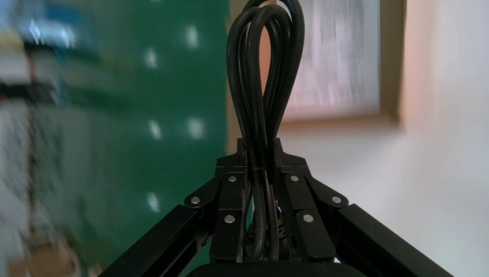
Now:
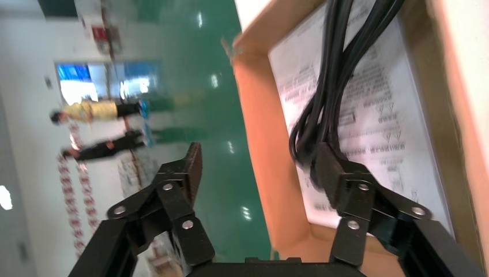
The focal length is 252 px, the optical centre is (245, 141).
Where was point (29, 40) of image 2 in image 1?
out of view
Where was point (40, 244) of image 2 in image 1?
out of view
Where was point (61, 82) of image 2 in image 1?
out of view
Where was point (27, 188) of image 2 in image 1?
out of view
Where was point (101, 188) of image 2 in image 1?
out of view
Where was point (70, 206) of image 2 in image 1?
out of view
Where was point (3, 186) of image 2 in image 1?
out of view
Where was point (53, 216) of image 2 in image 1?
out of view
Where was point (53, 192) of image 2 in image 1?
out of view
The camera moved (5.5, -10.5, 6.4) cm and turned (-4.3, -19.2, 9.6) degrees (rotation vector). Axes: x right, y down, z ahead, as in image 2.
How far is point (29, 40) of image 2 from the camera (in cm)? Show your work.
In image 1: out of view, so can't triangulate
Estimated depth ≈ 337.2 cm
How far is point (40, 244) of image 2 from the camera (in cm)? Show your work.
In image 1: out of view, so can't triangulate
Estimated depth ≈ 345.5 cm
